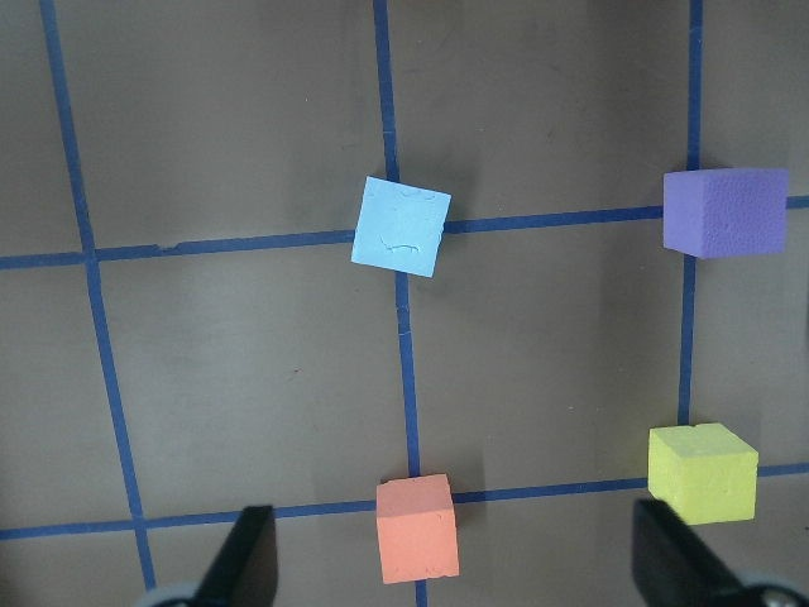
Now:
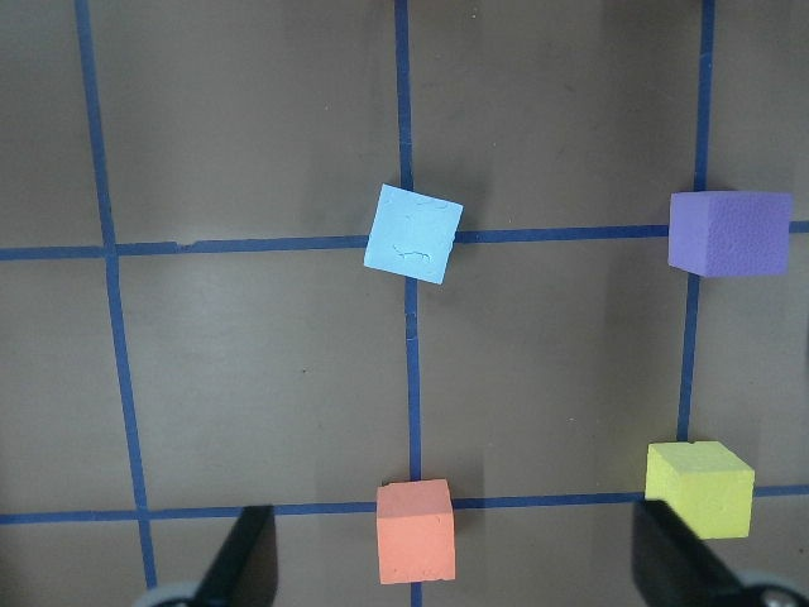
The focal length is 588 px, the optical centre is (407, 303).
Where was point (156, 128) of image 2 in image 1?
[130, 127]
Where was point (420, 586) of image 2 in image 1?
[424, 584]
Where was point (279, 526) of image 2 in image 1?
[279, 529]
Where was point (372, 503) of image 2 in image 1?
[371, 502]
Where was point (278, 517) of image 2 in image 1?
[278, 520]
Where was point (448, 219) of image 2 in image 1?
[436, 210]
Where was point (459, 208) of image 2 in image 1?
[447, 197]
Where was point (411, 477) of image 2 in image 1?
[410, 473]
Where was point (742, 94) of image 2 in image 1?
[733, 67]
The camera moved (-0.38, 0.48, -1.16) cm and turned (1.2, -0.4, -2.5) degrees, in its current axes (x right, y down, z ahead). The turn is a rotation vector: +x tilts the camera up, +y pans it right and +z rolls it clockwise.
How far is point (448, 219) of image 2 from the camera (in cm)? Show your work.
Same point in image 1: (436, 210)
Lens distortion: small
Without the rotation = (436, 210) rotated by (-1.2, 0.4, 2.5) degrees = (444, 224)
Shift in y = 224 − 219 = 5 px, too small to triangulate
Depth ≈ 41.5 cm
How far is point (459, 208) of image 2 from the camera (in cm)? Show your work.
Same point in image 1: (447, 197)
Lens distortion: small
Without the rotation = (447, 197) rotated by (-1.2, 0.4, 2.5) degrees = (455, 212)
Shift in x = 455 − 459 = -4 px, too small to triangulate
Depth ≈ 41.4 cm
